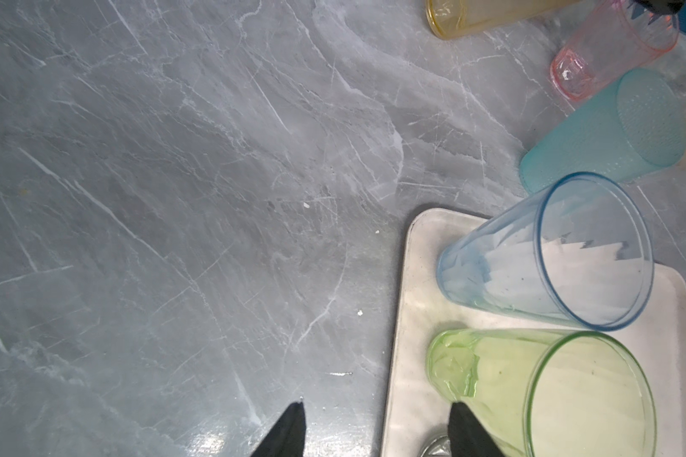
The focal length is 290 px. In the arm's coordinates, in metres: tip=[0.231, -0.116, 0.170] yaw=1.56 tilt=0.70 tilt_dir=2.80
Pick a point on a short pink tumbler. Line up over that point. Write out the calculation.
Short pink tumbler: pixel (623, 36)
Spot straight below the gripper: (326, 356)
Gap right in the picture ~ 0.271 m
Gap up in the picture ~ 0.285 m
Picture right, in the arm's axes = (cos(yaw), sin(yaw)) = (cos(1.56), sin(1.56)) = (0.011, 1.000)
Picture up, in the arm's axes = (-sin(yaw), cos(yaw)) = (-1.000, 0.011)
Move = gap right * picture right + gap up * picture up = 0.271 * (0.011, 1.000) + 0.285 * (-1.000, 0.011) = (-0.282, 0.274) m
Goal = tip + move = (0.231, -0.116) + (-0.282, 0.274) = (-0.051, 0.158) m
Length of the move = sqrt((-0.282)**2 + 0.274**2) = 0.393 m
Lined up before the move (within 0.02 m)? 0.393 >= 0.02, so no
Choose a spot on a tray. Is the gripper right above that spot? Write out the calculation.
Tray: pixel (657, 338)
Spot straight below the gripper: (326, 356)
Gap right in the picture ~ 0.404 m
Gap up in the picture ~ 0.006 m
Picture right, in the arm's axes = (cos(yaw), sin(yaw)) = (cos(1.56), sin(1.56)) = (0.011, 1.000)
Picture up, in the arm's axes = (-sin(yaw), cos(yaw)) = (-1.000, 0.011)
Move = gap right * picture right + gap up * picture up = 0.404 * (0.011, 1.000) + 0.006 * (-1.000, 0.011) = (-0.002, 0.404) m
Goal = tip + move = (0.231, -0.116) + (-0.002, 0.404) = (0.229, 0.288) m
Length of the move = sqrt((-0.002)**2 + 0.404**2) = 0.404 m
Lined up (within 0.02 m)? 0.404 >= 0.02, so no
